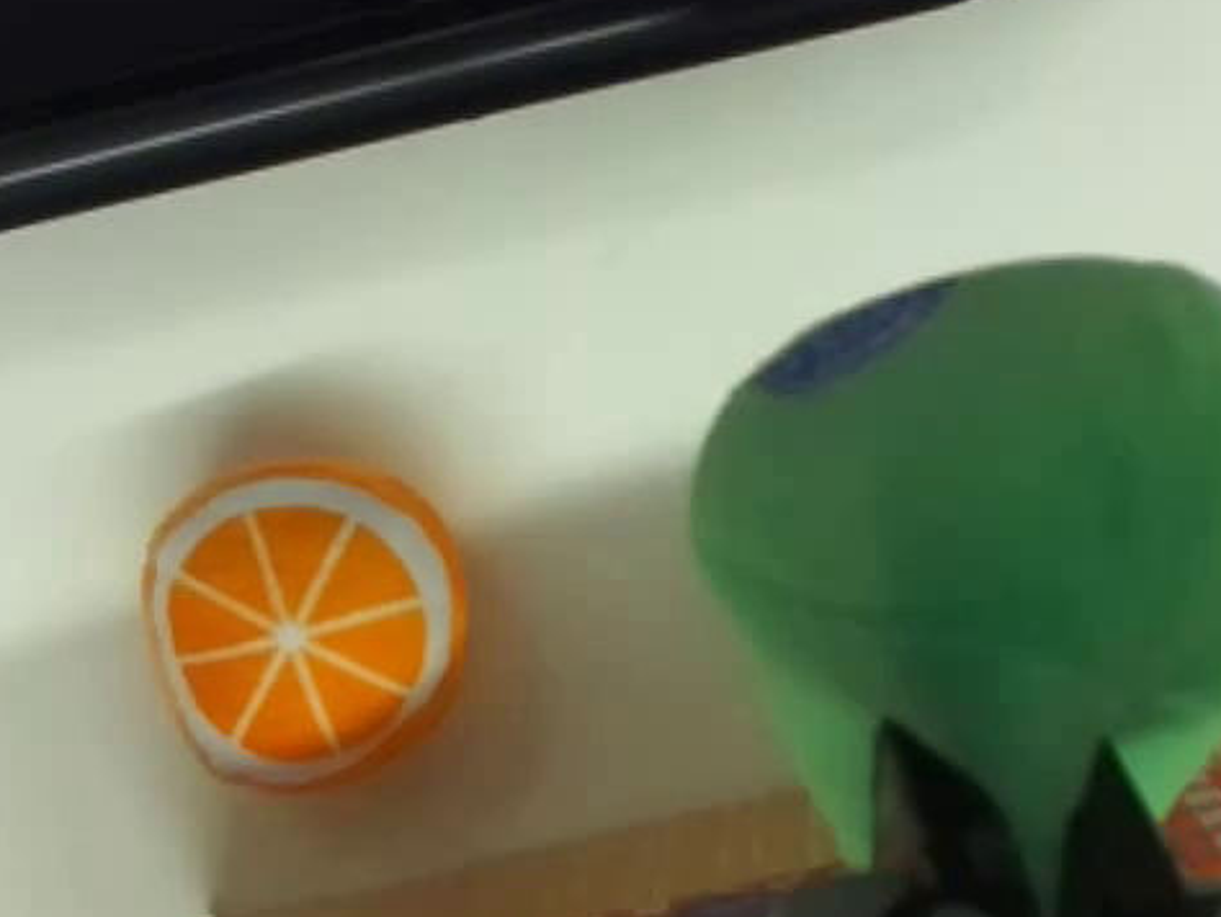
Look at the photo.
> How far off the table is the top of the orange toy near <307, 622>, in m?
It reaches 0.04m.
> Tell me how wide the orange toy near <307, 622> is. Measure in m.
0.05m, roughly.
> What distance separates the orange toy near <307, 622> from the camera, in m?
Somewhere near 0.30m.
